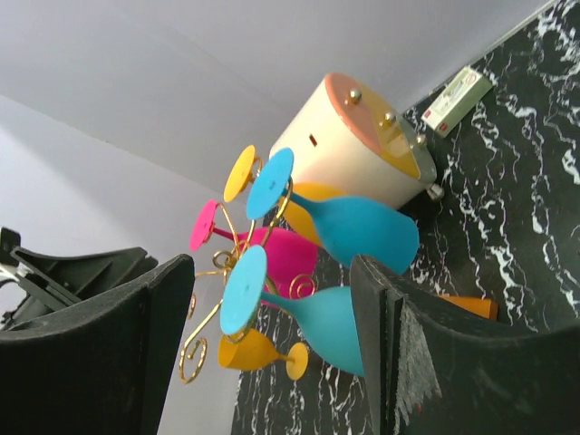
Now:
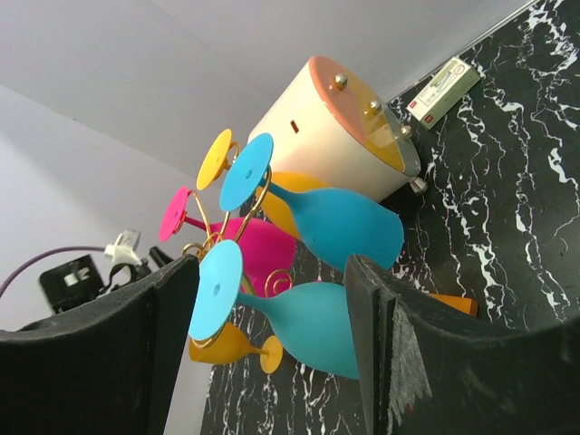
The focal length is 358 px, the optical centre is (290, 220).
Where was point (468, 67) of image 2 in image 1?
[480, 76]
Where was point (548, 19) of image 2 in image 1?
[557, 26]
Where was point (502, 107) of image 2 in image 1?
[515, 113]
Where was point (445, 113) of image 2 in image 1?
[459, 121]
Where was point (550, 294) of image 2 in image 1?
[569, 292]
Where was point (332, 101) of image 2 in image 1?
[347, 115]
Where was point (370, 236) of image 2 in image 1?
[386, 239]
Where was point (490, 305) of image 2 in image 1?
[510, 306]
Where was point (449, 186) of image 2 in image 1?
[465, 191]
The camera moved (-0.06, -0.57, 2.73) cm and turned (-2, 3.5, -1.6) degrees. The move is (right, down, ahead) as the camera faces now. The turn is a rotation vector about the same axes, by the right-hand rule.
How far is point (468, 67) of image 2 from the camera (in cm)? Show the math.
In image 1: (480, 76)
Lens distortion: small
Corrected for the turn = (480, 76) rotated by (2, -3.5, 1.6) degrees = (459, 71)
Shift in x = 459 − 468 = -9 px, too small to triangulate
Depth ≈ 56.6 cm
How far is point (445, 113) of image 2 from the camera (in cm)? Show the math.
In image 1: (459, 121)
Lens distortion: small
Corrected for the turn = (459, 121) rotated by (2, -3.5, 1.6) degrees = (437, 115)
Shift in x = 437 − 445 = -8 px, too small to triangulate
Depth ≈ 61.0 cm
